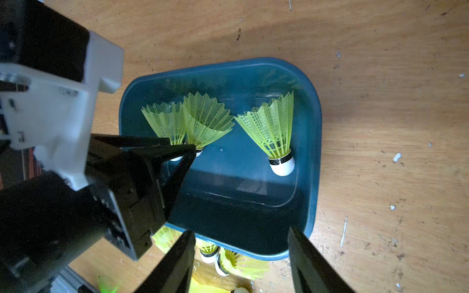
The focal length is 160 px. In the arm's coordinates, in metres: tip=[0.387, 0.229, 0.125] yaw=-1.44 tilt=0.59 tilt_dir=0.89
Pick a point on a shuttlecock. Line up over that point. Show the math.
Shuttlecock: at (266, 123)
Where the gripper would land: (275, 186)
Gap right in the image: about 0.000 m
Gap up in the image: about 0.067 m
Image right, in the arm's axes = (cos(yaw), sin(yaw)) = (cos(-1.44), sin(-1.44)) = (0.130, -0.991)
Image up, in the arm's axes = (-sin(yaw), cos(yaw)) = (0.991, 0.130)
Move = gap right * image right + gap up * image up = 0.000 * (0.130, -0.991) + 0.067 * (0.991, 0.130) = (0.066, 0.009) m
Goal = tip + move = (0.387, 0.229) + (0.066, 0.009) = (0.453, 0.238) m
Distance to move = sqrt(0.066^2 + 0.009^2) = 0.067 m
Lined up before the move (within 0.02 m)? 0.067 >= 0.02, so no
